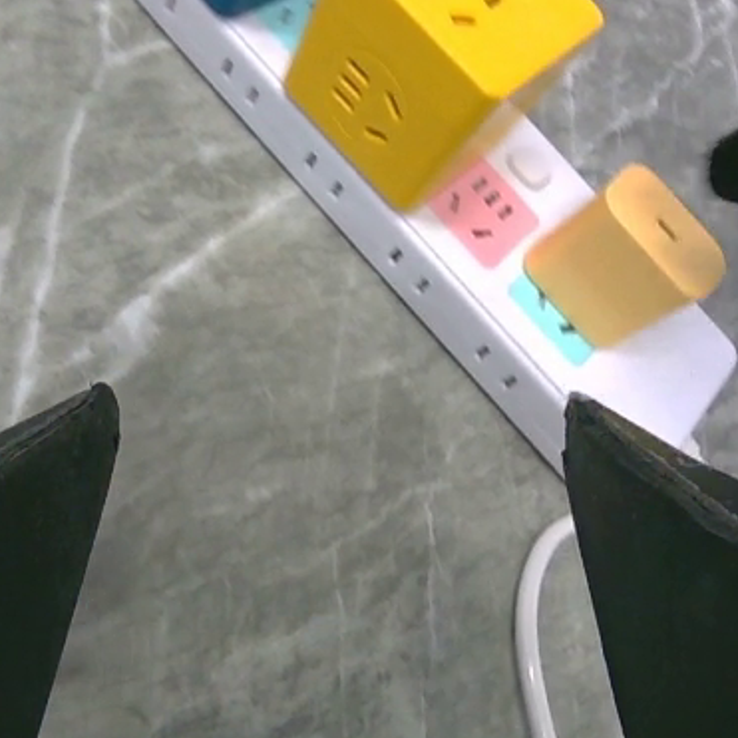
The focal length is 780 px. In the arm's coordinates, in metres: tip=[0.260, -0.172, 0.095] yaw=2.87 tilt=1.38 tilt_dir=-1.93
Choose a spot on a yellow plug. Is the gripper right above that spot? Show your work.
Yellow plug: at (631, 259)
Where the gripper would land: (225, 508)
Gap right in the image ≈ 0.094 m
Gap up in the image ≈ 0.066 m
Image right, in the arm's axes = (cos(yaw), sin(yaw)) = (cos(2.87), sin(2.87)) = (-0.963, 0.268)
Image up, in the arm's axes = (-sin(yaw), cos(yaw)) = (-0.268, -0.963)
Move = gap right × image right + gap up × image up = 0.094 × (-0.963, 0.268) + 0.066 × (-0.268, -0.963) = (-0.108, -0.038) m
Target = tip + move = (0.260, -0.172) + (-0.108, -0.038) = (0.152, -0.210) m
Length of the move = √((-0.108)² + (-0.038)²) = 0.114 m
Lined up (within 0.02 m)? 0.114 ≥ 0.02, so no
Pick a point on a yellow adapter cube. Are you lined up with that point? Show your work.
Yellow adapter cube: at (444, 20)
Where the gripper would land: (225, 508)
Gap right in the image ≈ 0.021 m
Gap up in the image ≈ 0.103 m
Image right, in the arm's axes = (cos(yaw), sin(yaw)) = (cos(2.87), sin(2.87)) = (-0.963, 0.268)
Image up, in the arm's axes = (-sin(yaw), cos(yaw)) = (-0.268, -0.963)
Move = gap right × image right + gap up × image up = 0.021 × (-0.963, 0.268) + 0.103 × (-0.268, -0.963) = (-0.048, -0.094) m
Target = tip + move = (0.260, -0.172) + (-0.048, -0.094) = (0.212, -0.266) m
Length of the move = √((-0.048)² + (-0.094)²) = 0.106 m
Lined up (within 0.02 m)? 0.106 ≥ 0.02, so no
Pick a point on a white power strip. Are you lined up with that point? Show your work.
White power strip: at (466, 285)
Where the gripper would land: (225, 508)
Gap right in the image ≈ 0.060 m
Gap up in the image ≈ 0.068 m
Image right, in the arm's axes = (cos(yaw), sin(yaw)) = (cos(2.87), sin(2.87)) = (-0.963, 0.268)
Image up, in the arm's axes = (-sin(yaw), cos(yaw)) = (-0.268, -0.963)
Move = gap right × image right + gap up × image up = 0.060 × (-0.963, 0.268) + 0.068 × (-0.268, -0.963) = (-0.076, -0.049) m
Target = tip + move = (0.260, -0.172) + (-0.076, -0.049) = (0.184, -0.221) m
Length of the move = √((-0.076)² + (-0.049)²) = 0.090 m
Lined up (within 0.02 m)? 0.090 ≥ 0.02, so no
